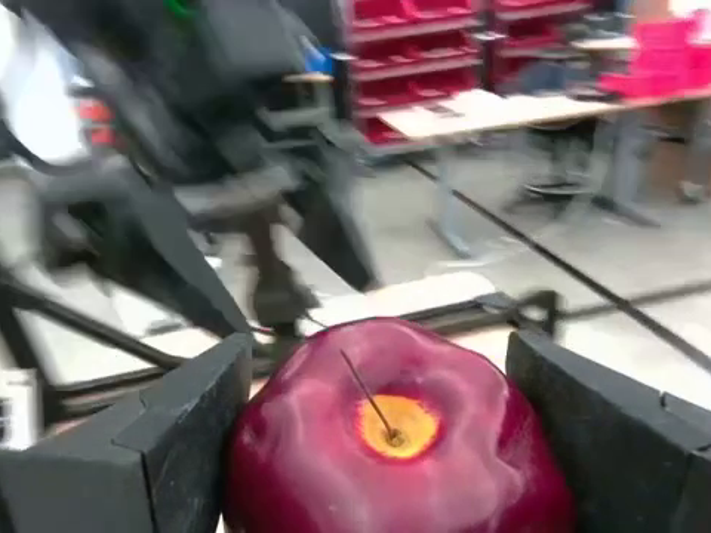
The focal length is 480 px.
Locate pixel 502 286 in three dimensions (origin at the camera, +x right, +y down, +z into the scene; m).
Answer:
(0.761, 0.104, 2.531)

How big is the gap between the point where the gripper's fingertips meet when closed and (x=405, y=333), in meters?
0.019

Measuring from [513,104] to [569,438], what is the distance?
9.973ft

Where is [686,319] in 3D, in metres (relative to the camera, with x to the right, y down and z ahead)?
(1.424, 0.227, 2.123)

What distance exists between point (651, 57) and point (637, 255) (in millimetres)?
1027

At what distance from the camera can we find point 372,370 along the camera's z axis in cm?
8.6

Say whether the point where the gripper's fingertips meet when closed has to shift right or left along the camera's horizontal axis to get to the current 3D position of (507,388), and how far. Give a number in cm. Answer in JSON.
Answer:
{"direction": "right", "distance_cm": 2.2}

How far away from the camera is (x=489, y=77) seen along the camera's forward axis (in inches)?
173.29

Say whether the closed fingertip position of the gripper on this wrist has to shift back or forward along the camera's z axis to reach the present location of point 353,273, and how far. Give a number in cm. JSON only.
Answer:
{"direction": "forward", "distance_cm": 14.5}

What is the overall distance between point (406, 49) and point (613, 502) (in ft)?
14.993

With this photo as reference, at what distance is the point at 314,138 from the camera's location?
10.36 inches

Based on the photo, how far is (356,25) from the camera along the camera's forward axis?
4.057 m

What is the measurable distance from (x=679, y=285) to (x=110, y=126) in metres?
2.696

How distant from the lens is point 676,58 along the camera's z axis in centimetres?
251.2

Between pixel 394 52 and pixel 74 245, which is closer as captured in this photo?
pixel 74 245

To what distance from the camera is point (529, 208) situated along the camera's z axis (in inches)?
134.81

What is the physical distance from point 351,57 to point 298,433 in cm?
443.4

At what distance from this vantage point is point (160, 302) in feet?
0.644

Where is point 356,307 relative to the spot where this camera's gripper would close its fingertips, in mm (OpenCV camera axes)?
(-5, 55, 759)

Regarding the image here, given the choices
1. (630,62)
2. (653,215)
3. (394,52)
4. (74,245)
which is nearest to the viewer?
(74,245)

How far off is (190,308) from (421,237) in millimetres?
3034

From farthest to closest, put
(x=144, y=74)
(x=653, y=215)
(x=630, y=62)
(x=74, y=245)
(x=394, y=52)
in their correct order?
1. (x=394, y=52)
2. (x=653, y=215)
3. (x=630, y=62)
4. (x=144, y=74)
5. (x=74, y=245)

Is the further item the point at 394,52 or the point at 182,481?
the point at 394,52

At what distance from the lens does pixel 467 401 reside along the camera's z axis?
0.082 meters

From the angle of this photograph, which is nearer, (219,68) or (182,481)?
(182,481)

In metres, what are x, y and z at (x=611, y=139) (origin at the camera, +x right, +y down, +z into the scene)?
(1.698, -0.845, 3.271)

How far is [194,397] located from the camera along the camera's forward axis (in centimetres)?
7.2
